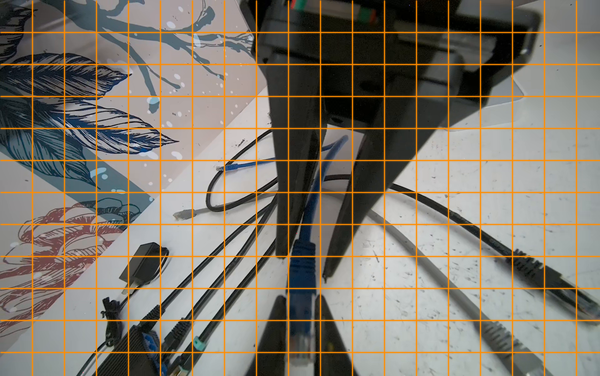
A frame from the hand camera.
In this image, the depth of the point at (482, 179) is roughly 0.195 metres.
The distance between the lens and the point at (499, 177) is 0.190 metres.
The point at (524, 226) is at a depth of 0.159 metres.
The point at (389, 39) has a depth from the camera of 0.069 metres.
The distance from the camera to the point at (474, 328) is 0.134 metres.
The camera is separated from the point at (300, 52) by 0.074 metres.
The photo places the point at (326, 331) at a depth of 0.071 metres.
